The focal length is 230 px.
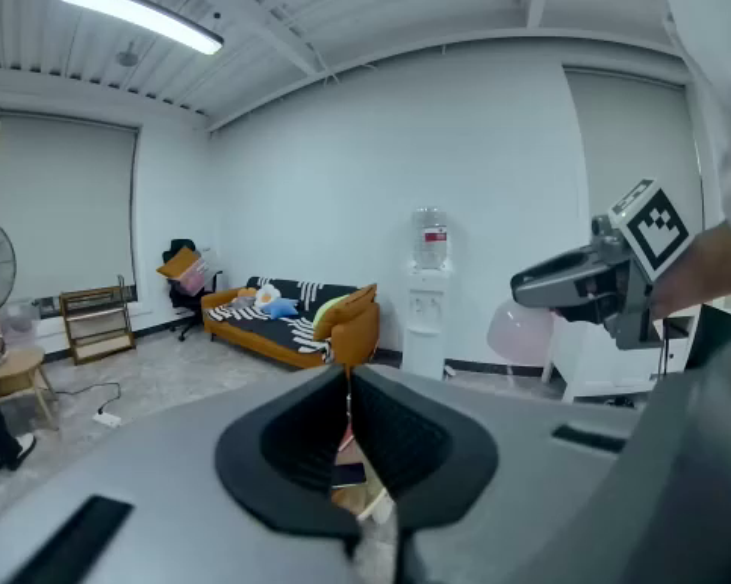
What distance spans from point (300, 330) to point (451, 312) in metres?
1.238

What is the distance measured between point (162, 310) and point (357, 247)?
2.663 m

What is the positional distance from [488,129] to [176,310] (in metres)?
4.036

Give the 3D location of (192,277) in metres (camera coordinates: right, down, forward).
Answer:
(-2.011, -0.110, 2.246)

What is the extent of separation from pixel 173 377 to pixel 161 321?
4.321ft

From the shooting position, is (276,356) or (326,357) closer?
(326,357)

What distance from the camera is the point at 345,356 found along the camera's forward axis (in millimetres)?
1532

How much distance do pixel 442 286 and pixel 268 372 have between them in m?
1.568

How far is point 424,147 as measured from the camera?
164.0cm

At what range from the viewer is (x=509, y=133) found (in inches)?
53.83

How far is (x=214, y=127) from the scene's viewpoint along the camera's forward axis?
2.355m

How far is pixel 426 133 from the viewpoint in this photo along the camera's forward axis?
160.3cm

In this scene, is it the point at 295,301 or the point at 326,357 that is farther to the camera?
the point at 295,301

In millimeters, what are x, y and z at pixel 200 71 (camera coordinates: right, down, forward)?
(-1763, -2306, 1363)

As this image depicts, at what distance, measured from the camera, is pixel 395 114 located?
1.646 m

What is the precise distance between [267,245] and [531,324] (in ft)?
8.816

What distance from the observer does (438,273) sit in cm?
157.4

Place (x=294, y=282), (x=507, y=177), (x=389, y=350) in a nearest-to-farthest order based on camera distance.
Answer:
(x=507, y=177)
(x=389, y=350)
(x=294, y=282)

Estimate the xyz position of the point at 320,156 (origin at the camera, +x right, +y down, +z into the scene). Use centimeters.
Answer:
(-45.1, -136.4, 200.4)

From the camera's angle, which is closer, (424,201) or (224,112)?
(424,201)

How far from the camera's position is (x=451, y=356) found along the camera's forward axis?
6.341 ft

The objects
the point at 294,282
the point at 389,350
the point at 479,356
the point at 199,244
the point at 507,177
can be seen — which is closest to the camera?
the point at 507,177

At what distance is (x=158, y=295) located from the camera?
2263mm
